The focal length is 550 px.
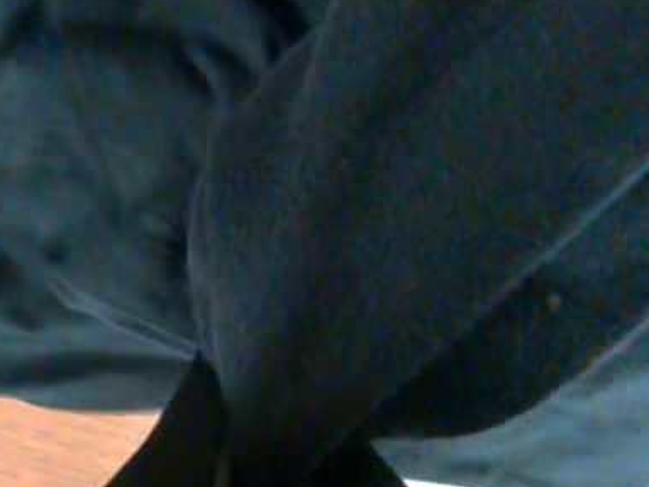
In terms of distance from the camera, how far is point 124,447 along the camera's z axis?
0.209 metres

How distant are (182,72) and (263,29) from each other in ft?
0.083

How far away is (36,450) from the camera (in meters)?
0.203

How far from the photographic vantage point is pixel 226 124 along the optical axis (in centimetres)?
15.6

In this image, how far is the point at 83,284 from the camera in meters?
0.171

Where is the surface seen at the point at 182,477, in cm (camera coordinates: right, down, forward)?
(-1.5, 2.4, 5.5)

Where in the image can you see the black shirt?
(431, 194)

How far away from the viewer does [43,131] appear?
15.2 cm

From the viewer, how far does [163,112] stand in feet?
0.502

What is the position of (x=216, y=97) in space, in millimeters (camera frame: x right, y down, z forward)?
(-31, -42, 154)

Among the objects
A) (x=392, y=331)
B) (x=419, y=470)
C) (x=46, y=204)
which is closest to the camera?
(x=392, y=331)

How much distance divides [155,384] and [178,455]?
145 mm

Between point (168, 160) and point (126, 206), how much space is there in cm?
2.1

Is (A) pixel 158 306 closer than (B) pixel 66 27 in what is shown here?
No

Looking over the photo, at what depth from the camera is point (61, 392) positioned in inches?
7.47

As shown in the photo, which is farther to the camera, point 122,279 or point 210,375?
point 122,279

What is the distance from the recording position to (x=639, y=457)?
256mm

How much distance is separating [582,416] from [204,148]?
18.3 centimetres
